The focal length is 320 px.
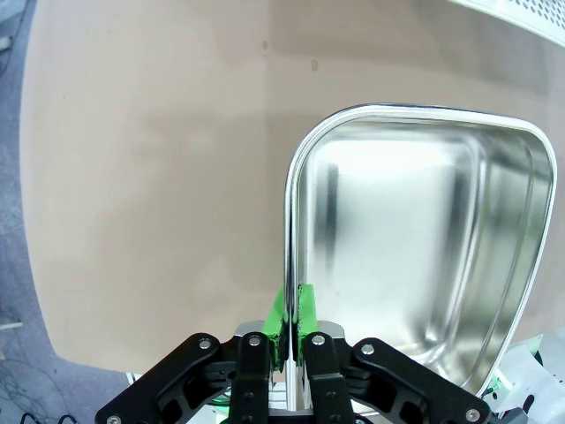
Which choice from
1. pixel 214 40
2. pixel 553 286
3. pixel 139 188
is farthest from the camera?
pixel 553 286

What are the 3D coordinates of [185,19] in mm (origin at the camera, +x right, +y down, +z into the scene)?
(-106, -217, 297)

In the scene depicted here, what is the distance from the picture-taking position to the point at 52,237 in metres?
0.333

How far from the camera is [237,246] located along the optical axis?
35.7 cm

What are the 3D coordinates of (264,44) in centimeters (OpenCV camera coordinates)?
(-1.9, -18.5, 31.1)

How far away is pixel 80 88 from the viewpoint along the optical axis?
30.0 cm

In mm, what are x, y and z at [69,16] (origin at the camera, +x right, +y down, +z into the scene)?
(-263, -247, 276)

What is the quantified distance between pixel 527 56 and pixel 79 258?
687 mm

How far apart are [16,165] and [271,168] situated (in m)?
1.385

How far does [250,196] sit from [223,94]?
114 millimetres

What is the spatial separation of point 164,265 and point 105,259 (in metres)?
0.078

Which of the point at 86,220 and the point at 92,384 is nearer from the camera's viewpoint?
the point at 86,220

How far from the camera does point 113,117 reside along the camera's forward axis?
313 millimetres

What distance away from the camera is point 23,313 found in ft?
3.982

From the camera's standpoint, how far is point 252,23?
30.5 centimetres

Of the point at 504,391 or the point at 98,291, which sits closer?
the point at 98,291

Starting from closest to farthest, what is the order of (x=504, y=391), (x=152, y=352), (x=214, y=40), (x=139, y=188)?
(x=214, y=40), (x=139, y=188), (x=152, y=352), (x=504, y=391)

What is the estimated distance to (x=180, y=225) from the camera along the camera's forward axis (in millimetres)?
346

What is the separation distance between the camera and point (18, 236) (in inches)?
44.51

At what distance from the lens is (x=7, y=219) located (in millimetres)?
1107

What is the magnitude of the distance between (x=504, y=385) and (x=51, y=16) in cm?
113.5

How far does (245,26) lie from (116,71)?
0.153 metres

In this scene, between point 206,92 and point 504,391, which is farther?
point 504,391
